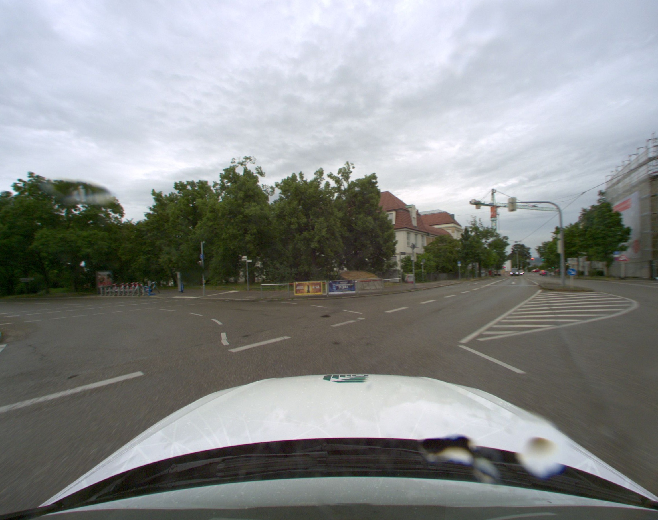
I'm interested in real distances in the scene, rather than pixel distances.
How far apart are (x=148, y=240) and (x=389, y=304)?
29815 mm

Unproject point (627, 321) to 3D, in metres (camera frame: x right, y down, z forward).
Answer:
(7.76, 1.56, 6.76)

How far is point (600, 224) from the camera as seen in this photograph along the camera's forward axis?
32.2 metres

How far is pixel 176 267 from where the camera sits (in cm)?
3065

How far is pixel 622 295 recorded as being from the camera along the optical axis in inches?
486

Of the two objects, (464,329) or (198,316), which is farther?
(198,316)

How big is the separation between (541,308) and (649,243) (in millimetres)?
35366

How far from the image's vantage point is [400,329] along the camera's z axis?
267 inches

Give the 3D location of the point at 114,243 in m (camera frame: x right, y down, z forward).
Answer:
(-25.14, -1.88, 34.10)

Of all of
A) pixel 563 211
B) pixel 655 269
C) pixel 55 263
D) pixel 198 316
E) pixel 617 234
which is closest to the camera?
pixel 198 316

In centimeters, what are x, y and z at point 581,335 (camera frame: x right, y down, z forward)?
(530, 157, 551)

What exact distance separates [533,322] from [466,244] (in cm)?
3852

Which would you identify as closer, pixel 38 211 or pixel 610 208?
pixel 38 211

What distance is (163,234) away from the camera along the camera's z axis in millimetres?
33544

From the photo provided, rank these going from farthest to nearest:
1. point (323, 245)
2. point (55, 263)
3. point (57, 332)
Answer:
point (55, 263), point (323, 245), point (57, 332)

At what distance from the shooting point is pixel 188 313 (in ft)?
39.7

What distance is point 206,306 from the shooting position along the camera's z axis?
14821mm

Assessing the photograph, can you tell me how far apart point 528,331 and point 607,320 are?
292cm

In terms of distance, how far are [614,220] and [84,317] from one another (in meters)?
48.1

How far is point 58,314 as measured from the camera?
13239mm

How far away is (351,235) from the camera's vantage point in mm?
30563

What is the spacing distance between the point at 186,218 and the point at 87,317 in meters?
23.0

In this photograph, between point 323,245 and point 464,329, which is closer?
point 464,329
